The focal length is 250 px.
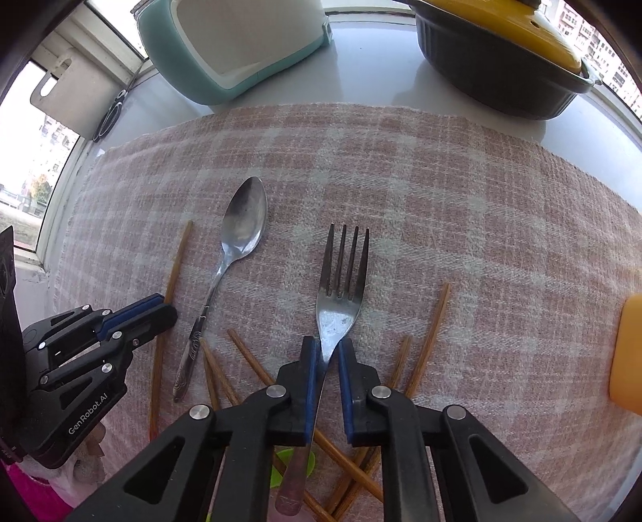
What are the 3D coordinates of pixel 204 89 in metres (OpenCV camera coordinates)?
(-0.090, -0.143, 0.129)

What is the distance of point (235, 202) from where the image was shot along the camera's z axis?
146mm

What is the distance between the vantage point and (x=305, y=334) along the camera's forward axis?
12.9cm

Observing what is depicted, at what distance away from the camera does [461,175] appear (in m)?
0.122

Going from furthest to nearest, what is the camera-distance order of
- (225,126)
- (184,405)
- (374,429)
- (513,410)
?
1. (225,126)
2. (184,405)
3. (513,410)
4. (374,429)

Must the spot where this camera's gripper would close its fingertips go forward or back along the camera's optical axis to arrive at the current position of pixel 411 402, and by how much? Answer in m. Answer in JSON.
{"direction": "back", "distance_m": 0.057}

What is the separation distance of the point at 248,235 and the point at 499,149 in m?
0.177

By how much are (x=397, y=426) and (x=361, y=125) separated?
0.544 feet

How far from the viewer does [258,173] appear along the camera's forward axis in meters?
0.150

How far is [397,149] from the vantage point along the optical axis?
0.133 metres

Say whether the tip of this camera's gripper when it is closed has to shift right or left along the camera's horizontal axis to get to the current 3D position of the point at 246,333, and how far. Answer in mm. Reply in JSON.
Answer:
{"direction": "left", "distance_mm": 46}

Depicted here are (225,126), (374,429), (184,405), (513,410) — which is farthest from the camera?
(225,126)

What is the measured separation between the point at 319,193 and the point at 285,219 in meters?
0.025

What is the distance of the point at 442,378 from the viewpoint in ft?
0.361

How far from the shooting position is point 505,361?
0.103 meters

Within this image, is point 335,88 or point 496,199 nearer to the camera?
point 496,199

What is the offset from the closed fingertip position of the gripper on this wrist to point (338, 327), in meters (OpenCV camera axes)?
(0.006, -0.013, -0.008)

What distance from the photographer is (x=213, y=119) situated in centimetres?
17.3

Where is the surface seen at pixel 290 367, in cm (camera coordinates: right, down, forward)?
(-1.3, 3.5, 9.5)

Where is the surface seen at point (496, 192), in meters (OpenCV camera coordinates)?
(0.105, -0.053, 0.116)

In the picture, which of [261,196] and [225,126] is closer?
[261,196]

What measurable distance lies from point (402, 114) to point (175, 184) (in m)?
0.183

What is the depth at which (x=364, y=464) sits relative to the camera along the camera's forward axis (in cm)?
11.0

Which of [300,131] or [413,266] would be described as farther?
[300,131]

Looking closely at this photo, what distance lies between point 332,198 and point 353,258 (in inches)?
1.51

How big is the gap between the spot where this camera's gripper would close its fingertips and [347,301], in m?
0.028

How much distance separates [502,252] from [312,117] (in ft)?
0.500
